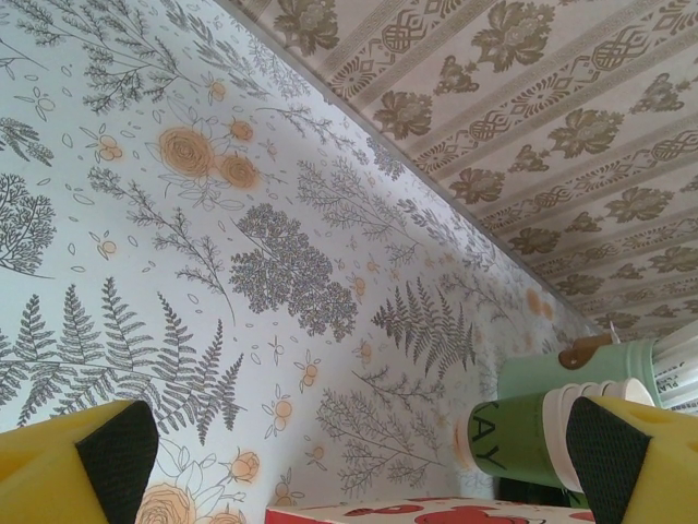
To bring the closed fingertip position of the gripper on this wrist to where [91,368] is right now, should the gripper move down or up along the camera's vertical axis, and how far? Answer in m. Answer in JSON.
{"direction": "down", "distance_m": 0.024}

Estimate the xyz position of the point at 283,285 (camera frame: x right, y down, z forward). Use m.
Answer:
(-0.054, 0.018, 0.332)

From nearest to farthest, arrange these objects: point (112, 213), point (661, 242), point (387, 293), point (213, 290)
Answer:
1. point (112, 213)
2. point (213, 290)
3. point (387, 293)
4. point (661, 242)

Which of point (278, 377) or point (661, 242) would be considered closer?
point (278, 377)

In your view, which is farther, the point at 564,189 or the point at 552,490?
the point at 564,189

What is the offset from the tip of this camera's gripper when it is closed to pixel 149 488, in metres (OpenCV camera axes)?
(-0.114, 0.091, 0.140)

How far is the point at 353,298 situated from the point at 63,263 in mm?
218

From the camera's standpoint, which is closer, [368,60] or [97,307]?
[97,307]

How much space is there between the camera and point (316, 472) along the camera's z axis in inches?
11.97

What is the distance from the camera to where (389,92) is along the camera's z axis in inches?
18.17

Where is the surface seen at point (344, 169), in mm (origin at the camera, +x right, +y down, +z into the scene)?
(-9, -92, 420)

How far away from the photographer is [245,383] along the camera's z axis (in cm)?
28.8

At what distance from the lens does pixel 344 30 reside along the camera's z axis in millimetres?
415

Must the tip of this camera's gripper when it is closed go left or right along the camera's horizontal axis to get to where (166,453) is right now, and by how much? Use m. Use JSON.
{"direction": "left", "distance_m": 0.109}

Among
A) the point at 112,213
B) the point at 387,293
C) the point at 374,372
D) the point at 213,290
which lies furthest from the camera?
the point at 387,293

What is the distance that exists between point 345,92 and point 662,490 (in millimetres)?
467

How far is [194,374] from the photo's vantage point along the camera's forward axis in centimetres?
26.8

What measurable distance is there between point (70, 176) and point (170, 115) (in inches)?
3.45

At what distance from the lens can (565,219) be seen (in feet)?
1.873

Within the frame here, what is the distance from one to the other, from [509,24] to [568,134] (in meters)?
0.145

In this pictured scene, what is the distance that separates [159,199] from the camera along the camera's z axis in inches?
11.27

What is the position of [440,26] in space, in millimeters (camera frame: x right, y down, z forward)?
(82, -220, 394)

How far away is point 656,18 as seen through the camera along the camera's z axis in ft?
1.163

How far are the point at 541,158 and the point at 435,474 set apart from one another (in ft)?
1.190

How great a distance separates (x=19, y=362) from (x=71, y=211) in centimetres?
8.8

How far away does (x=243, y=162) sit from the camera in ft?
1.122

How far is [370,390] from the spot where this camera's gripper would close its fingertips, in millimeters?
276
